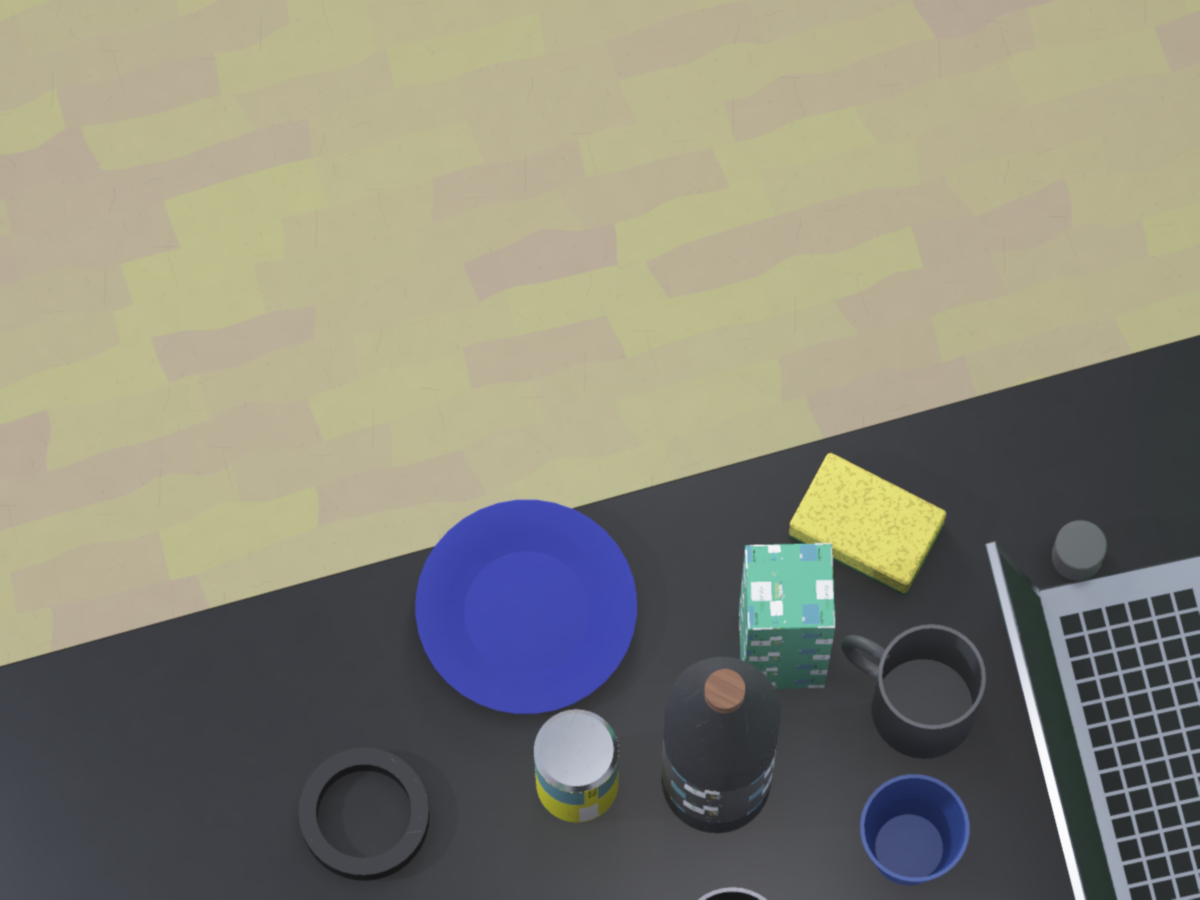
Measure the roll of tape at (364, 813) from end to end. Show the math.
Actual span ≈ 10.7 cm
Endpoints: (364, 748), (364, 880)
Span in pixels = 880 - 748 = 132 px
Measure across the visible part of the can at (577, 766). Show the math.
Actual span ≈ 6.5 cm
Endpoints: (535, 766), (618, 766)
Span in pixels = 618 - 535 = 83 px
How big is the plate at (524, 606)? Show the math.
Actual span ≈ 17.8 cm
Endpoints: (416, 606), (636, 606)
Span in pixels = 636 - 416 = 220 px
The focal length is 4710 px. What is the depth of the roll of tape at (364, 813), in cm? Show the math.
Distance = focal length × actual span / span in pixels = 4710 × 10.7 / 132 = 381.8 cm
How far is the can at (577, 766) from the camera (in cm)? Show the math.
Distance = focal length × actual span / span in pixels = 4710 × 6.5 / 83 = 368.9 cm
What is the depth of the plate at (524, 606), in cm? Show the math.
Distance = focal length × actual span / span in pixels = 4710 × 17.8 / 220 = 381.1 cm
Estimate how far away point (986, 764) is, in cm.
378.3
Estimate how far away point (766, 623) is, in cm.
361.1
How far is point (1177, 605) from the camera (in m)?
3.81
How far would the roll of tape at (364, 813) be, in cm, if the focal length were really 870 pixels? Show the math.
Distance = focal length × actual span / span in pixels = 870 × 10.7 / 132 = 70.5 cm
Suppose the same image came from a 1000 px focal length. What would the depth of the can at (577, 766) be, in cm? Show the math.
Distance = focal length × actual span / span in pixels = 1000 × 6.5 / 83 = 78.3 cm
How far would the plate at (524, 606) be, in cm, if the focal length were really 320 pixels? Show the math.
Distance = focal length × actual span / span in pixels = 320 × 17.8 / 220 = 25.9 cm
